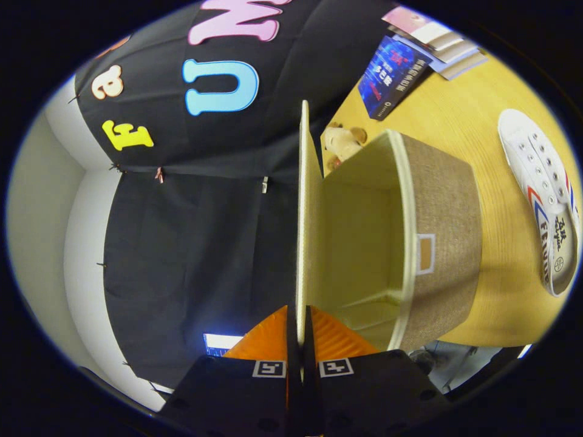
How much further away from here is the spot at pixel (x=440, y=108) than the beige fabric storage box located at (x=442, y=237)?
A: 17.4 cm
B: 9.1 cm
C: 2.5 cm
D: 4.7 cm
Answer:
B
